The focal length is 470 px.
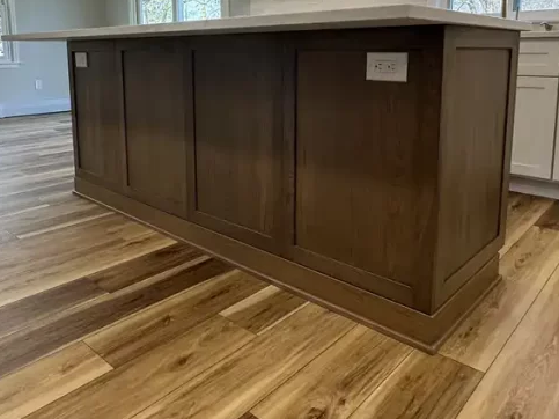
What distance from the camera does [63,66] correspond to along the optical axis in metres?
6.14

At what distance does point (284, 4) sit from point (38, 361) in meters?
3.56

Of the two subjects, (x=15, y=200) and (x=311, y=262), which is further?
(x=15, y=200)

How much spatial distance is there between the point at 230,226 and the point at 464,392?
0.94 meters

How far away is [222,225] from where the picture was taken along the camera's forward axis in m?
1.86

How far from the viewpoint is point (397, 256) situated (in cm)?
138

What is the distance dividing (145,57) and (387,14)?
1.32 m

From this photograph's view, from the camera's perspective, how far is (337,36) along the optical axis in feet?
4.25

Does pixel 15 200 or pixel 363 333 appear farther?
pixel 15 200

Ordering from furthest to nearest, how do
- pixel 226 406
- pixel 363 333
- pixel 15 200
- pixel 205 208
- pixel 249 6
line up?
pixel 249 6
pixel 15 200
pixel 205 208
pixel 363 333
pixel 226 406

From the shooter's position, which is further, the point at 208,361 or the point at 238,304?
the point at 238,304

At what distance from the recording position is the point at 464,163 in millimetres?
1360

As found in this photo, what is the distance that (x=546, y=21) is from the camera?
2753 mm

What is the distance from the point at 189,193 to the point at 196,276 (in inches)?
14.2

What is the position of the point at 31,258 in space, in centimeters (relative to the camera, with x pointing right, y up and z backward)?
(-98, -17, -191)

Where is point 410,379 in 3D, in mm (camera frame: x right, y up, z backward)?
(321, -399, -1285)

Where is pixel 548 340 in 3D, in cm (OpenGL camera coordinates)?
(75, -35, -144)

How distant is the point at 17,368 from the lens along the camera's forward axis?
131cm

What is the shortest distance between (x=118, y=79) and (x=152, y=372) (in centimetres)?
140

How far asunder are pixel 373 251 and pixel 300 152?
14.6 inches

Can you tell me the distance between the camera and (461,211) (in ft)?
4.63

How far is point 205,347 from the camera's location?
1.40 metres

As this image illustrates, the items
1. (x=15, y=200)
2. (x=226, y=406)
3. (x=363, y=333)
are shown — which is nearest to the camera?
(x=226, y=406)
